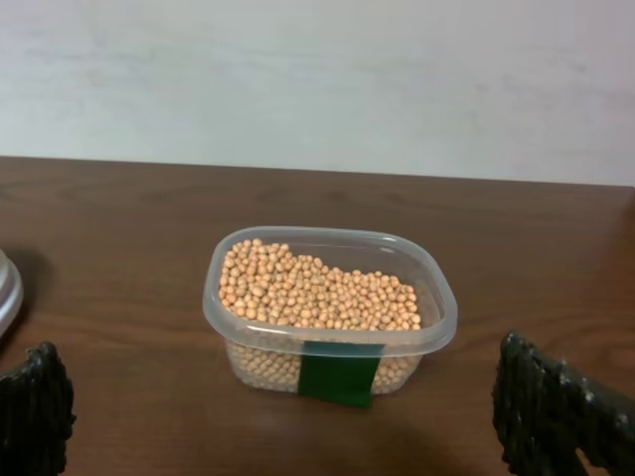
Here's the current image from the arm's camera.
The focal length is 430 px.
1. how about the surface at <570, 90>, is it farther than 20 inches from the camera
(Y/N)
Y
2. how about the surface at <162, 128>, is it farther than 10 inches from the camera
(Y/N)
Y
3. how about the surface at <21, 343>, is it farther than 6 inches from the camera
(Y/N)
Y
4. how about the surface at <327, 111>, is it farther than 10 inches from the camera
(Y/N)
Y
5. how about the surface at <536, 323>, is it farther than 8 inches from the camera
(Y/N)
Y
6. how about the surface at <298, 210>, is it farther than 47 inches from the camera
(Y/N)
N
